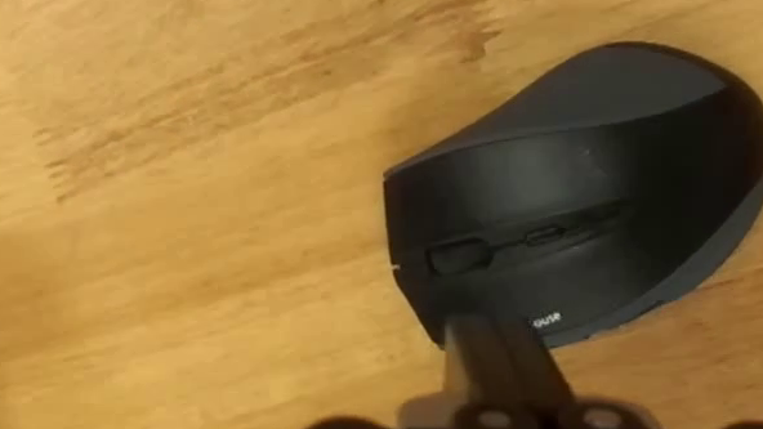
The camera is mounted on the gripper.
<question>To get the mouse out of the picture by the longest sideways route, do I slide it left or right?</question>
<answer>left</answer>
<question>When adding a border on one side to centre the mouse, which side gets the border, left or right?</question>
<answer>right</answer>
